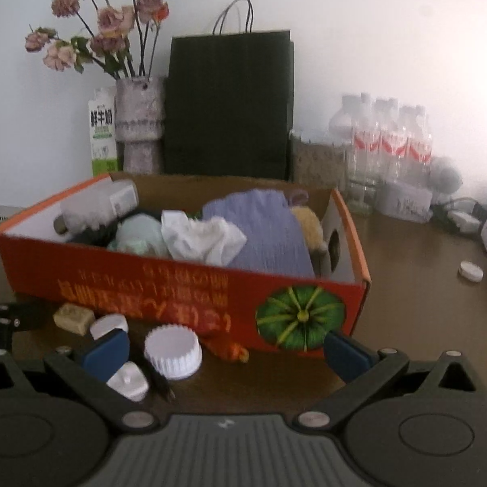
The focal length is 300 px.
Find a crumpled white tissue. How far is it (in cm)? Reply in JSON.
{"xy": [200, 238], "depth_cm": 26.1}
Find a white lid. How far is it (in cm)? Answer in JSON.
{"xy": [471, 271], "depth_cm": 31.3}
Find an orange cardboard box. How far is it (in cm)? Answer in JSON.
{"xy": [130, 288], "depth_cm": 21.2}
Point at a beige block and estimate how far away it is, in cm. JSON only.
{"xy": [73, 318], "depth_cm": 22.4}
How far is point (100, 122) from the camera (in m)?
0.630
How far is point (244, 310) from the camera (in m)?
0.198
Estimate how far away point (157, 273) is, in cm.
19.9
